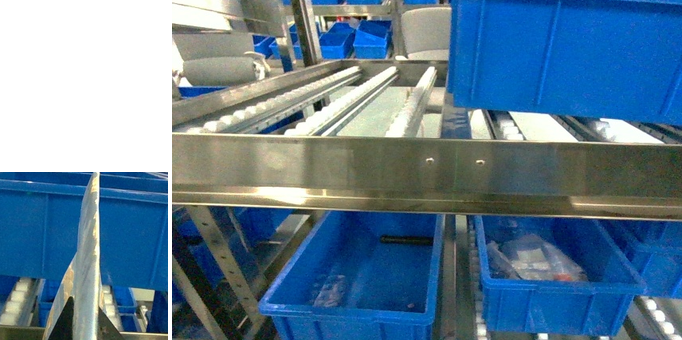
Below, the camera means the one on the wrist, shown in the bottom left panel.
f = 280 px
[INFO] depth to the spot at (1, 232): 477 mm.
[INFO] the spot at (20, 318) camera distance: 441 mm.
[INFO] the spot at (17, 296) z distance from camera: 488 mm.
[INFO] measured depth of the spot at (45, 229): 468 mm.
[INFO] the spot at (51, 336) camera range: 77 mm.
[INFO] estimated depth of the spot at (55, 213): 459 mm.
